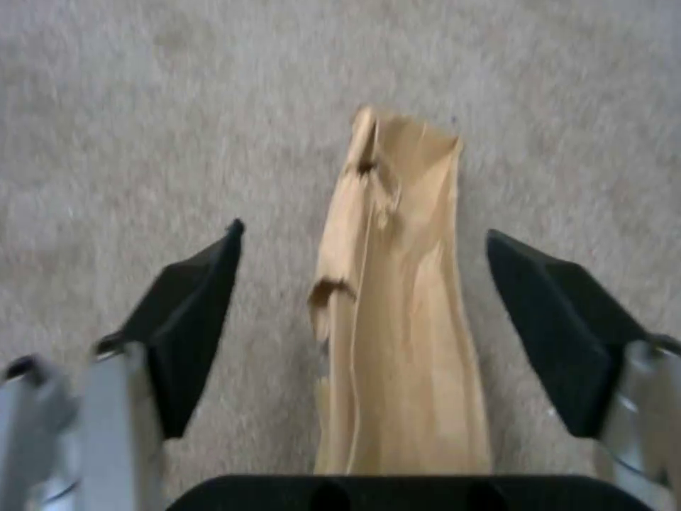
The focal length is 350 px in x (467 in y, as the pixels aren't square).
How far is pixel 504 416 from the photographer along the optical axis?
176 mm

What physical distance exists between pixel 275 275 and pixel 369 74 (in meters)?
0.147

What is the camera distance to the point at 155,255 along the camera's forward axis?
0.644 ft

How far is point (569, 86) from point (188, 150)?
0.303 metres

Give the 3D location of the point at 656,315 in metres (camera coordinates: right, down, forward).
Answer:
(0.190, 0.027, 0.204)

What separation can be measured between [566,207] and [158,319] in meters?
0.250

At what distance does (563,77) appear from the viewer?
0.289 metres

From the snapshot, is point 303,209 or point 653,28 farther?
point 653,28

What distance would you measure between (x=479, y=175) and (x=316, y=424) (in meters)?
0.165

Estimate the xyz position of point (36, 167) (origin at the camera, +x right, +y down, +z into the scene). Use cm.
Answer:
(-18.5, -4.0, 21.0)

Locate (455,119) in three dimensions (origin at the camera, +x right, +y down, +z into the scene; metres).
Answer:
(0.087, -0.076, 0.258)

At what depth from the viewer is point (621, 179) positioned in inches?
9.81

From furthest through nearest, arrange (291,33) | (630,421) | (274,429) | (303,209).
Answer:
(291,33) > (303,209) > (274,429) > (630,421)

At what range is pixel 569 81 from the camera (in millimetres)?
288

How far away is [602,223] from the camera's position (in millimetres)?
229

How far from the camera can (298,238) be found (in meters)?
0.210

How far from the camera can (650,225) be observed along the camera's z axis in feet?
0.767

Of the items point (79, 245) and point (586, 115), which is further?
point (586, 115)

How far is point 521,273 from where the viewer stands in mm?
108

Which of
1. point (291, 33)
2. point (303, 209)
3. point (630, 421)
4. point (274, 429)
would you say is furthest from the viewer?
point (291, 33)

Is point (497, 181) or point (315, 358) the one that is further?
point (497, 181)

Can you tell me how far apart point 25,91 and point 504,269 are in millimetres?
305

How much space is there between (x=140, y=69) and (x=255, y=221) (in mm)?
136
